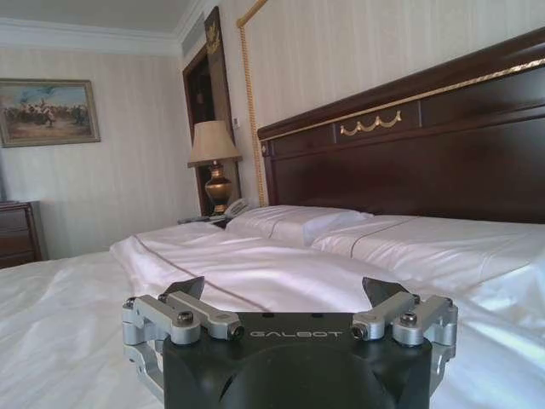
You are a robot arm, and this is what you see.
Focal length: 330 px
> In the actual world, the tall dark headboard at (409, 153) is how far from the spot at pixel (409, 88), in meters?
0.24
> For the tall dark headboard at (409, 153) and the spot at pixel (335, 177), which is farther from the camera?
spot at pixel (335, 177)
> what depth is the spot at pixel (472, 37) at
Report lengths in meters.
1.05
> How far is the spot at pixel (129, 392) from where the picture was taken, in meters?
0.49
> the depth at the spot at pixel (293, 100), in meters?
1.94
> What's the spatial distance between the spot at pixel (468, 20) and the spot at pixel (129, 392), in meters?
1.34
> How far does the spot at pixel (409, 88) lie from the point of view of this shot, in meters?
1.22
